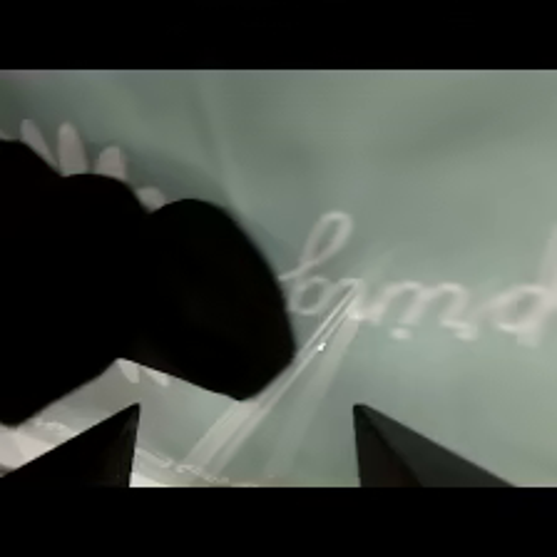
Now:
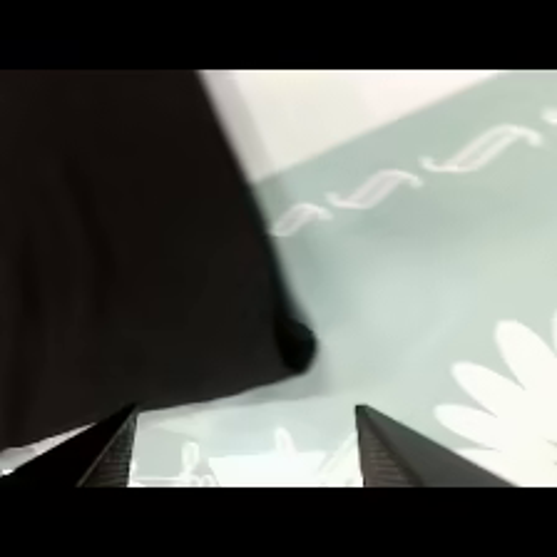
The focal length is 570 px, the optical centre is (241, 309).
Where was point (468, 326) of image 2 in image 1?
out of view
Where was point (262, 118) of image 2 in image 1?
out of view
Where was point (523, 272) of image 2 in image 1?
out of view
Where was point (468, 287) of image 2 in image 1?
out of view
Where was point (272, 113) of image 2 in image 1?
out of view
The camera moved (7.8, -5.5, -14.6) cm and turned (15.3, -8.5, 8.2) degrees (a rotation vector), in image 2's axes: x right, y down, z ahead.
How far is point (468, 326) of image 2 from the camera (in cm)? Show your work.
In image 1: out of view, so can't triangulate
Depth by eye: about 20.7 cm
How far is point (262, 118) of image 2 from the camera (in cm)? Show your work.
In image 1: out of view, so can't triangulate
Depth by eye: about 22.1 cm
